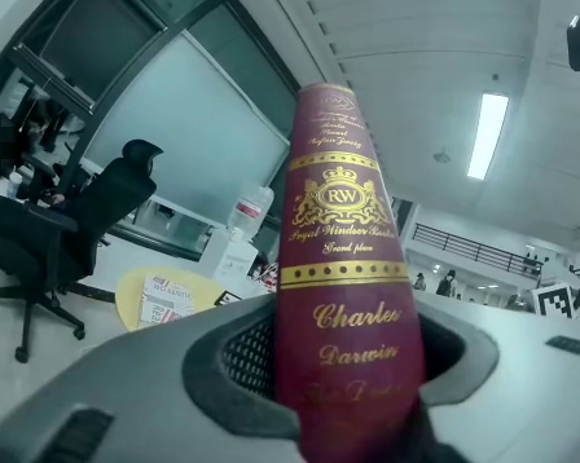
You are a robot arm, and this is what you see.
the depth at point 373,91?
~1.67 m
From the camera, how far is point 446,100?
~1.22 m
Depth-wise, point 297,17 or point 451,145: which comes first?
point 297,17
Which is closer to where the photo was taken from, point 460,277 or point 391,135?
point 391,135
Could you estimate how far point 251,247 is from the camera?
~1.60 m
